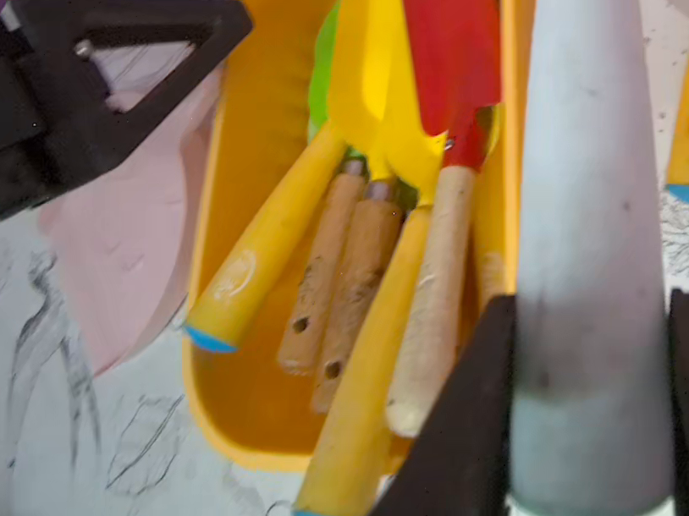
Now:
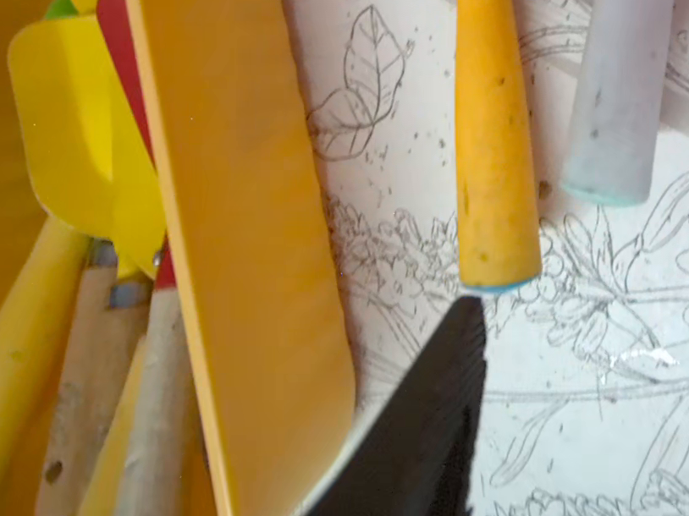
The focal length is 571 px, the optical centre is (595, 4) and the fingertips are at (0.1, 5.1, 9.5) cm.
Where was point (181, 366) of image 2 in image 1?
[464, 219]
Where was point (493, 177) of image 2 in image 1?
out of view
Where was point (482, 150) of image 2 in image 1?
out of view
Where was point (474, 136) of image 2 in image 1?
out of view
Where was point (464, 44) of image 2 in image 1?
out of view
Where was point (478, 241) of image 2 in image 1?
out of view
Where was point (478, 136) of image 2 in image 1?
out of view
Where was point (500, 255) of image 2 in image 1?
out of view
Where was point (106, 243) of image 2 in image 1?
[357, 158]
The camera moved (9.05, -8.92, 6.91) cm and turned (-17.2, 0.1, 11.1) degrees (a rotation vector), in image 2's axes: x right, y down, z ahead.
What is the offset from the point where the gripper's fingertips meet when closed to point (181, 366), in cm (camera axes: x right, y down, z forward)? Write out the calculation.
Same point in image 1: (464, 219)
Lens distortion: small
Without the rotation = (464, 219) rotated by (17.2, -0.1, -11.1) degrees = (497, 59)
Shift in x = 497 - 181 = 316 px
Pixels from centre = 497 - 595 = -98 px
Depth = (focal length * move right - pixels from centre * move ahead) / shift = (571 * 9.05 - (-98) * 6.91) / 316 = (5167.55 - (-677.18)) / 316 = 5844.73 / 316 = 18.5 cm
Right of the camera ~ -13.4 cm
Down from the camera ~ 11.0 cm
From the fingertips = (right, down, depth) - fingertips = (-13.4, 11.0, 18.5) - (0.1, 5.1, 9.5) = (-13.5, 5.9, 9.0) cm
Would closing now pinch that exact spot? no
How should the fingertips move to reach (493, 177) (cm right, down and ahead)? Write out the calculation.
Same point in image 1: out of view, so can't triangulate
Estimated depth ~ 17.2 cm
Right of the camera ~ -3.1 cm
Down from the camera ~ 4.8 cm
From the fingertips = (right, down, depth) - fingertips = (-3.1, 4.8, 17.2) - (0.1, 5.1, 9.5) = (-3.2, -0.3, 7.7) cm
Would closing now pinch that exact spot? no
